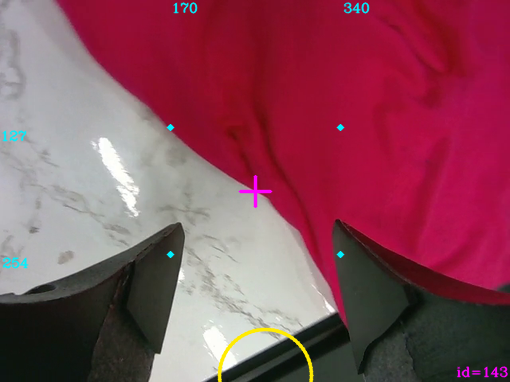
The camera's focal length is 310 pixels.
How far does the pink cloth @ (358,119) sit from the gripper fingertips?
about 0.117 metres
